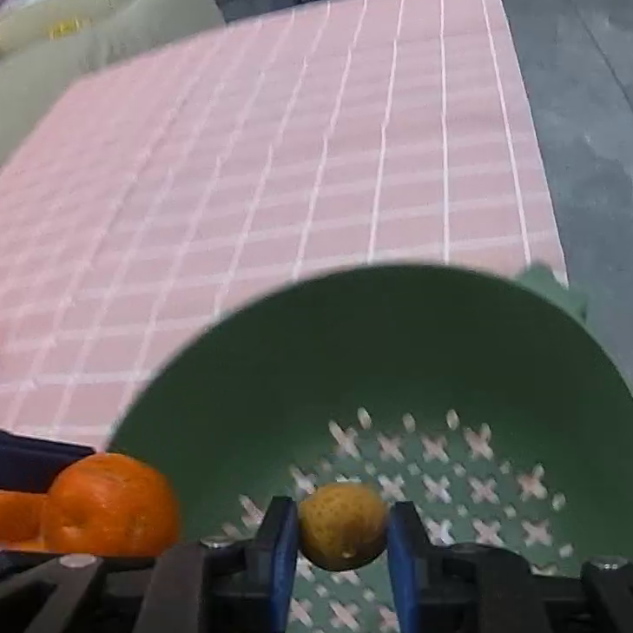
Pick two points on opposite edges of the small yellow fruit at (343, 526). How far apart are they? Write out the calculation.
Actual size: about 2.0 cm
Opposite edges: (343, 481), (343, 570)
Apparent size = 570 - 481 = 89 px
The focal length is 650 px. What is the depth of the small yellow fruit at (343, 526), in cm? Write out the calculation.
Distance = focal length * actual size / apparent size = 650 * 2.0 / 89 = 14.6 cm
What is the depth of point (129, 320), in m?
0.420
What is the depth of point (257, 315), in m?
0.263
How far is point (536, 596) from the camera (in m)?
0.083
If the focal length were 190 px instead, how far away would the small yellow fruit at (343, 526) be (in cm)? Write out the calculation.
Distance = focal length * actual size / apparent size = 190 * 2.0 / 89 = 4.3 cm
